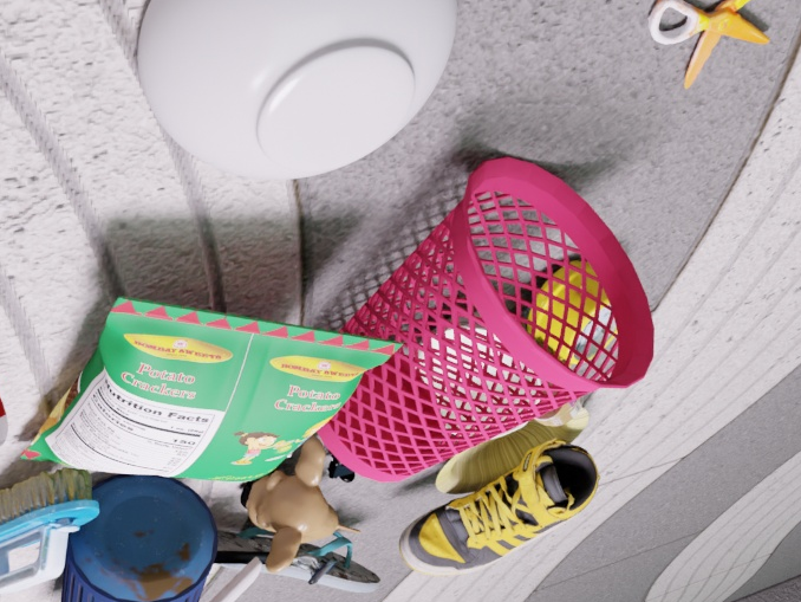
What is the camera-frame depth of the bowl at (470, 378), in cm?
94.9
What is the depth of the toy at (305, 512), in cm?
107.2
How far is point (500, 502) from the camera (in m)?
1.165
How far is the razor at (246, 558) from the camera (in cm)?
108.5
